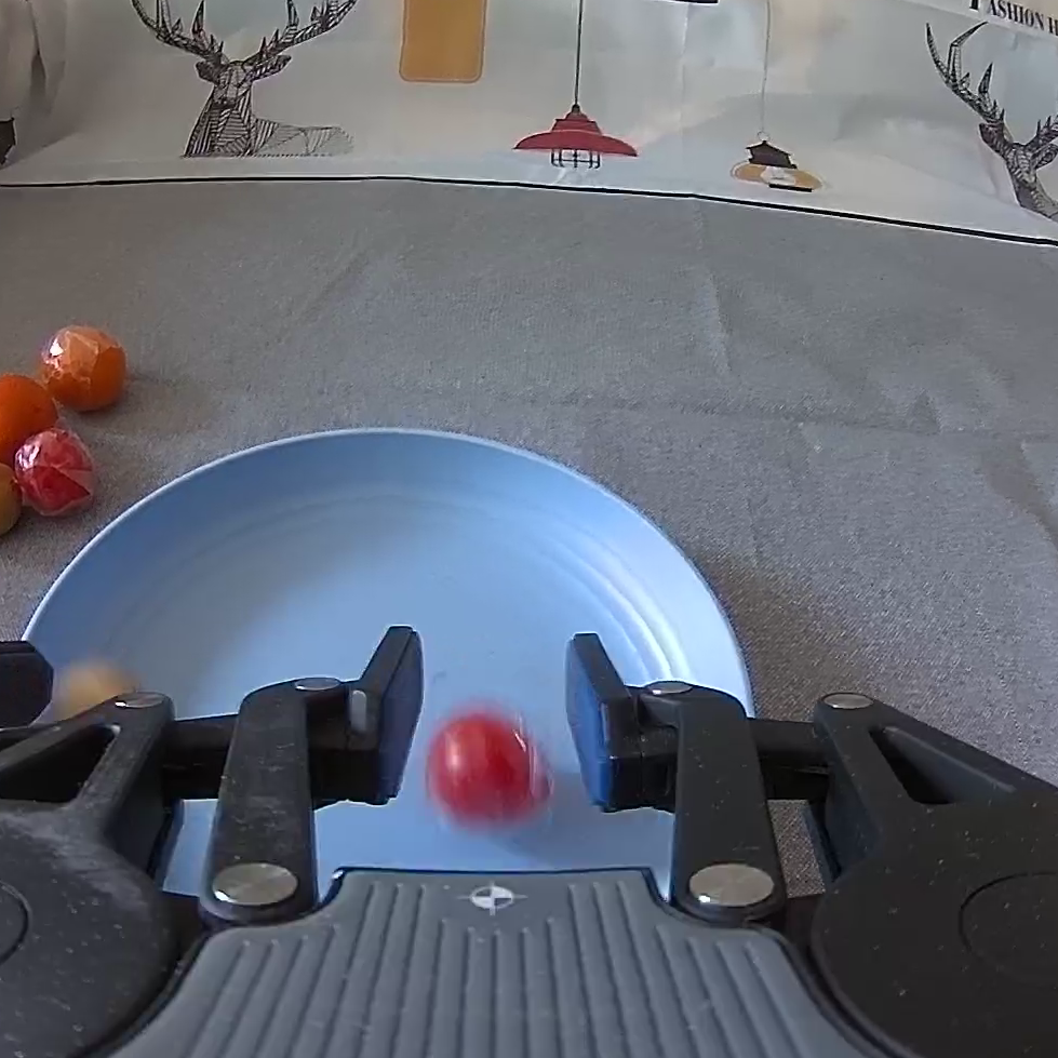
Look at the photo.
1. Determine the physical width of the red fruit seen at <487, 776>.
The real width of the red fruit seen at <487, 776> is roughly 2.7 centimetres.
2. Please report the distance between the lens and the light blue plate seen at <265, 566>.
The depth of the light blue plate seen at <265, 566> is 24.7 centimetres.
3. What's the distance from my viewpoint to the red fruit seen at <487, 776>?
Relative to the camera, the red fruit seen at <487, 776> sits at a depth of 17.1 centimetres.
